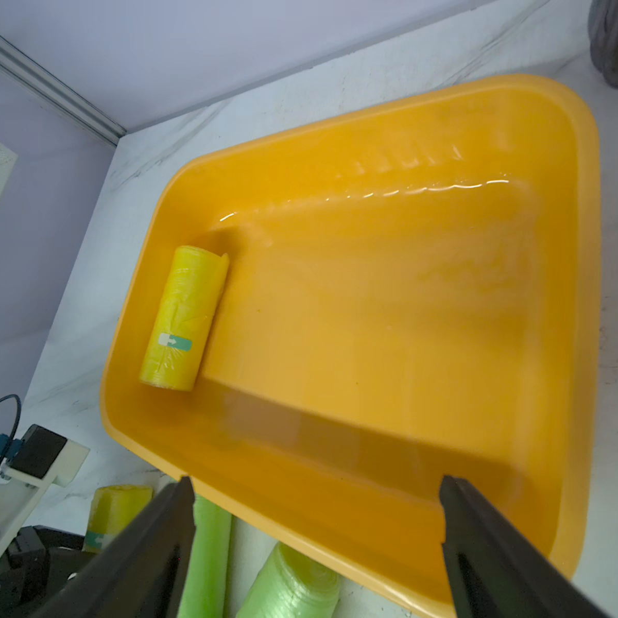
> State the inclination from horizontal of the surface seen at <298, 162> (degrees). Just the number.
81
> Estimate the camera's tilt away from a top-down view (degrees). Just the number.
37
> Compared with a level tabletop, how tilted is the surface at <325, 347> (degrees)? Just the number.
0
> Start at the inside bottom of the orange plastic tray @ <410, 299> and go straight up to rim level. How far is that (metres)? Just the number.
0.07
